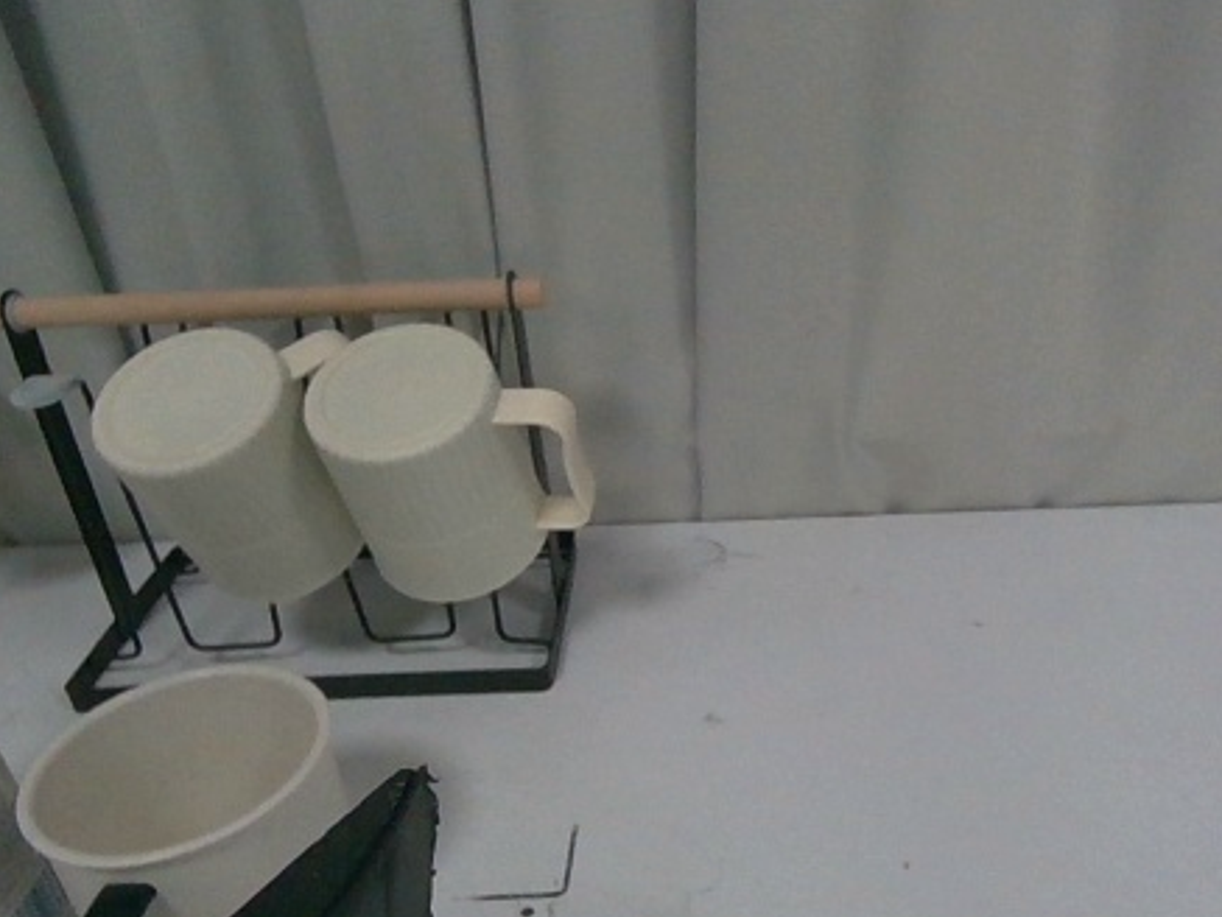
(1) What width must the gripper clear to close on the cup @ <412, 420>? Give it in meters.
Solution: I'd put it at 0.09m.
